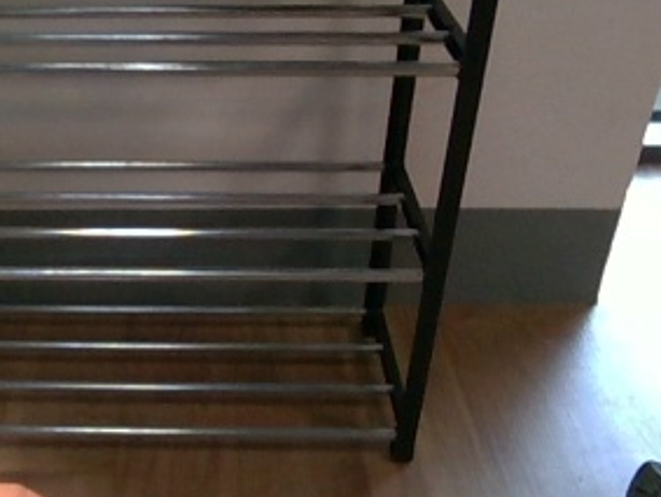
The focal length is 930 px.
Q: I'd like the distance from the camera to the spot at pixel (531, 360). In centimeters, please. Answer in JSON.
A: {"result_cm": 98.5}
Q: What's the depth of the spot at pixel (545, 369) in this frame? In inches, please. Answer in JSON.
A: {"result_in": 38.4}
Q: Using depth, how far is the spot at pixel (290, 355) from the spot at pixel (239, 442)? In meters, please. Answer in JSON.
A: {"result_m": 0.135}
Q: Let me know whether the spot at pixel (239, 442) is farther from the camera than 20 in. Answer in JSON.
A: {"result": true}
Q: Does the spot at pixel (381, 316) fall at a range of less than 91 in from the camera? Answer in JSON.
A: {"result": true}
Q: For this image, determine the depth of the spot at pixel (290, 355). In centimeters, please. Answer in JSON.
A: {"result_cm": 94.1}
